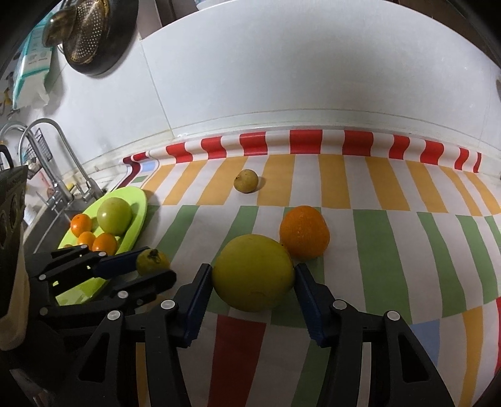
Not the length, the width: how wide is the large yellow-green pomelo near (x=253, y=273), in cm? 4.5 cm.
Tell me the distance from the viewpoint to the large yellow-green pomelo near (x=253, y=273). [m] 0.099 m.
